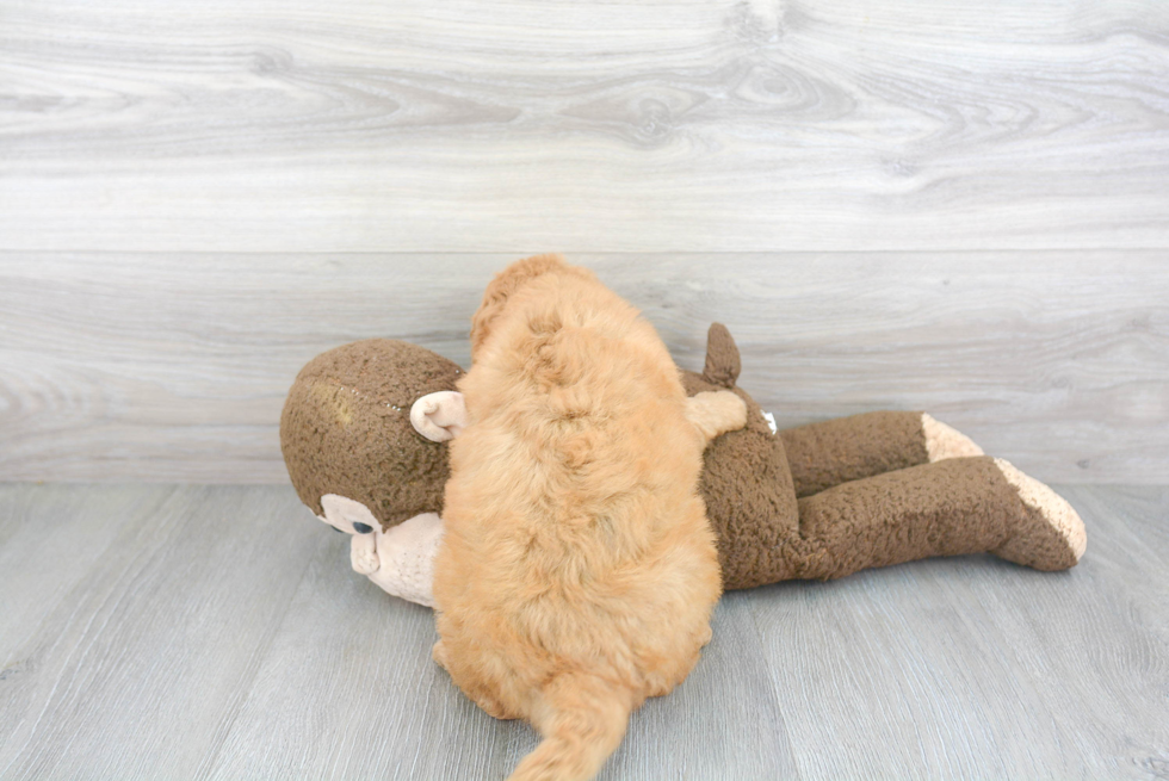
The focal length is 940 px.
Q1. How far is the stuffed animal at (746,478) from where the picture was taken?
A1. The stuffed animal at (746,478) sits about 607 mm away.

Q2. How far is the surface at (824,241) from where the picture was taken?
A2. The surface at (824,241) sits about 681 mm away.

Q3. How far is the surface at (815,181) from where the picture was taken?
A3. The surface at (815,181) sits about 668 mm away.

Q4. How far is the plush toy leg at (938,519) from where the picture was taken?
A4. The plush toy leg at (938,519) sits about 622 mm away.

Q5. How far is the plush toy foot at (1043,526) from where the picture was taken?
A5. The plush toy foot at (1043,526) sits about 631 mm away.

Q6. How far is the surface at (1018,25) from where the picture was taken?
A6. The surface at (1018,25) sits about 640 mm away.

